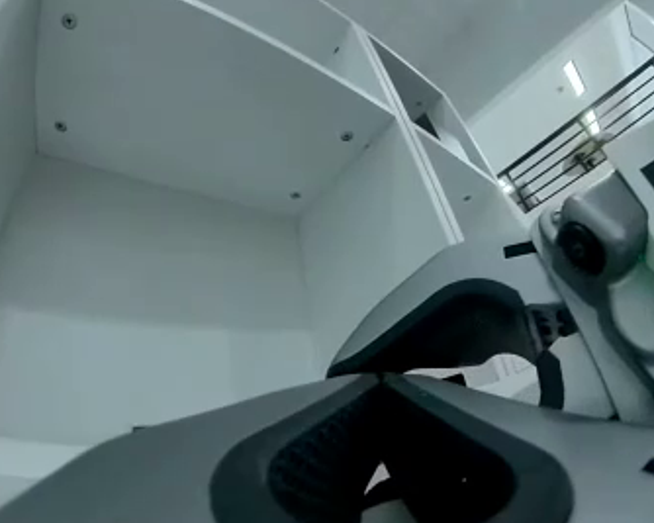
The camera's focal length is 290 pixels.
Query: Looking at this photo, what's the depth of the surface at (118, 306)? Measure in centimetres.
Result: 31.2 centimetres
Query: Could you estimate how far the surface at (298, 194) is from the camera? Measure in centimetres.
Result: 43.8 centimetres
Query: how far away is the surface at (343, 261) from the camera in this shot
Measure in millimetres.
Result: 402 millimetres
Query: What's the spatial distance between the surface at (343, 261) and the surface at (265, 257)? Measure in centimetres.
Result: 13.1 centimetres
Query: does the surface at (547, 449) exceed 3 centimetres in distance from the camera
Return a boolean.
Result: True
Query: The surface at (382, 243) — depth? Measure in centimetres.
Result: 34.5 centimetres
